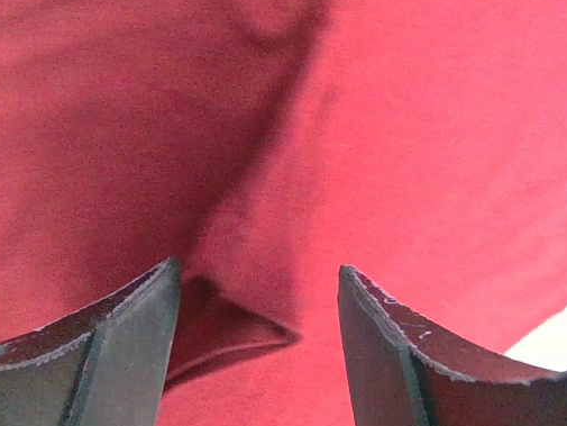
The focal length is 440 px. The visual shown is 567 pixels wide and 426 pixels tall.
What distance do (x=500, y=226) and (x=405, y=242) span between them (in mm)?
70

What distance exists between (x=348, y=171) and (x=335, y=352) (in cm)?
9.7

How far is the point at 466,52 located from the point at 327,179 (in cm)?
8.2

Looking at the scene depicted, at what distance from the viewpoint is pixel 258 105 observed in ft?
0.49

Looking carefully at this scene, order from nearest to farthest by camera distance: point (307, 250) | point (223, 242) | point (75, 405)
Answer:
point (75, 405) → point (223, 242) → point (307, 250)

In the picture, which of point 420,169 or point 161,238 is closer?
point 161,238

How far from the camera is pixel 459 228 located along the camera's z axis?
232mm

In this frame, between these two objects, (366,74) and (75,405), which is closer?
(75,405)

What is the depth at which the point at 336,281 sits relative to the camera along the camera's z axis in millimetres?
204

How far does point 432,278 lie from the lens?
237 millimetres

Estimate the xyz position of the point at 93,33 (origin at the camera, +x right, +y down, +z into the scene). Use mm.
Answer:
(-52, -49, 120)

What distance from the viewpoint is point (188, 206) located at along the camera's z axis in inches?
6.01

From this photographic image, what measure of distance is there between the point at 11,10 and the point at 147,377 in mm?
100

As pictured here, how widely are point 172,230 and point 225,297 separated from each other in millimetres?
39

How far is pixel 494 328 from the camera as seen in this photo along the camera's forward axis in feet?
0.96

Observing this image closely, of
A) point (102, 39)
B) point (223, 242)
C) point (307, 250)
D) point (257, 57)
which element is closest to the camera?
point (102, 39)

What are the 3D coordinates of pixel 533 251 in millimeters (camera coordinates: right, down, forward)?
(157, 24, 275)

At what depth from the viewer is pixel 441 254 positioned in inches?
9.16

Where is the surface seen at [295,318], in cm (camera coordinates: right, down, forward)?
(0.6, 4.8, 20.1)

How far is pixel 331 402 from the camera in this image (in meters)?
0.24

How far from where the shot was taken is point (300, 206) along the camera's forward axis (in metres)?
0.18

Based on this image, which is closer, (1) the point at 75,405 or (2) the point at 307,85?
(1) the point at 75,405

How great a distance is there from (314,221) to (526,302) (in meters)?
0.20
